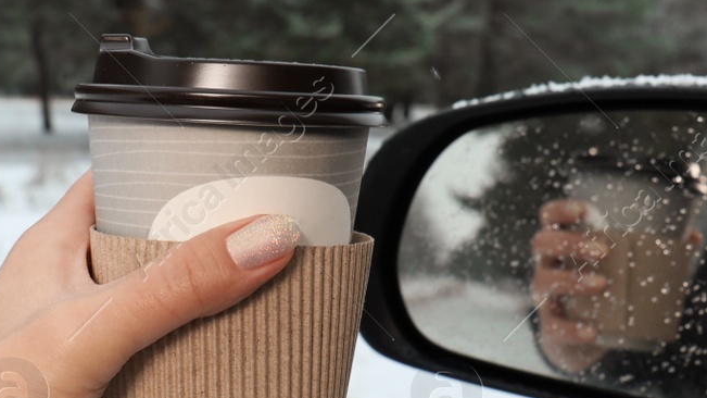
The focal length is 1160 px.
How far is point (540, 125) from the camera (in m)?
0.62
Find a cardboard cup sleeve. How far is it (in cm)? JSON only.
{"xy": [241, 370], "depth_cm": 34.1}
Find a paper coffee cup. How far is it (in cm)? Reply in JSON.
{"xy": [203, 185], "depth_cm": 32.7}
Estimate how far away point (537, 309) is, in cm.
61.2
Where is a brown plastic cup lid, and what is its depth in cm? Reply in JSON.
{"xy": [224, 89], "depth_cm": 31.5}
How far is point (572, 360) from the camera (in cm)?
60.4
